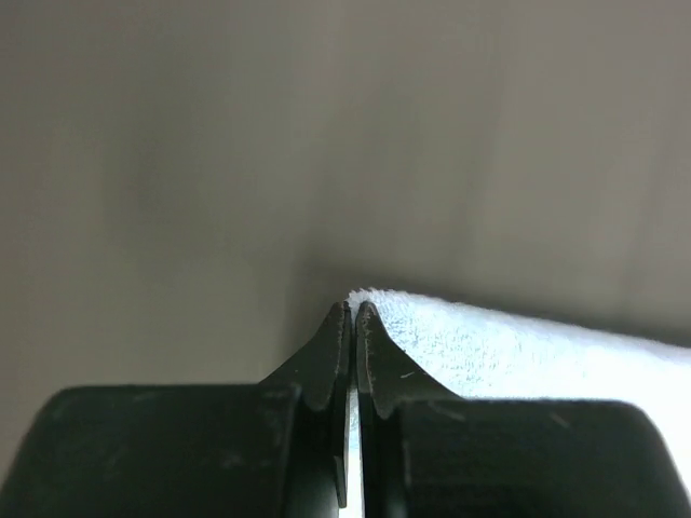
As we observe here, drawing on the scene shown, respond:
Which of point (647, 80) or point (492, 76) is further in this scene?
point (647, 80)

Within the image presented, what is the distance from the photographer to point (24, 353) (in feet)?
0.431

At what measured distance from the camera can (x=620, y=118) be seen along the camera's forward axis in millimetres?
208

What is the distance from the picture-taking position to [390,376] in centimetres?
8.4

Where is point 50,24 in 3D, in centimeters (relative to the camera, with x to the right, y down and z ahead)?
(-8.9, -7.0, 12.3)

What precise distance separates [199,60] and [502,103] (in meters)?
0.124

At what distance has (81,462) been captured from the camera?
0.031m

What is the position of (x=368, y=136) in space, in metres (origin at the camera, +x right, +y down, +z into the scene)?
(0.007, -0.047, 0.162)

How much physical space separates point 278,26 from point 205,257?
0.084 meters

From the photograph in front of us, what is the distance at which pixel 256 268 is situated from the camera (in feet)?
0.504

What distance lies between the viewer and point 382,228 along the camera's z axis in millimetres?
169

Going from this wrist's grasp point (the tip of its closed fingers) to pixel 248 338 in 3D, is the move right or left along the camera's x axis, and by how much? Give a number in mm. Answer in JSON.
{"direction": "left", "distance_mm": 39}

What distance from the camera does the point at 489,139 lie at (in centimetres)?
18.2

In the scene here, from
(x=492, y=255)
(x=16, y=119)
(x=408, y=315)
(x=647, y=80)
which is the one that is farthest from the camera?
(x=647, y=80)

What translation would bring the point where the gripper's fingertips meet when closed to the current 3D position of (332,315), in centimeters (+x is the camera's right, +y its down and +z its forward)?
(-0.7, -0.2, -2.1)

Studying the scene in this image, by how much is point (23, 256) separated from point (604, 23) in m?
0.256

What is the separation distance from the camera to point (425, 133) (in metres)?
0.171

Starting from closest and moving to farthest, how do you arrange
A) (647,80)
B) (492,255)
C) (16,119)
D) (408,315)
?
(16,119)
(408,315)
(492,255)
(647,80)

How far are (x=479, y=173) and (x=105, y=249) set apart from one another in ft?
0.484

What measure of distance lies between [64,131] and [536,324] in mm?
193

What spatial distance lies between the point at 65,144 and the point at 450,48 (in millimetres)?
144

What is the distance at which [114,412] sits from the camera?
0.108ft

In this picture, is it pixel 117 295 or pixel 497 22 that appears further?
pixel 497 22

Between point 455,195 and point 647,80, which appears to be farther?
point 647,80

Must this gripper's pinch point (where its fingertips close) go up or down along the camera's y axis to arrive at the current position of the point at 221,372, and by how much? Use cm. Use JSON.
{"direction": "down", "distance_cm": 2.2}

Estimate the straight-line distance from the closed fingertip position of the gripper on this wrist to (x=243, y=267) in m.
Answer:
0.043

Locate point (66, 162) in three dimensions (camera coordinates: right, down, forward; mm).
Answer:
(-88, -30, 129)
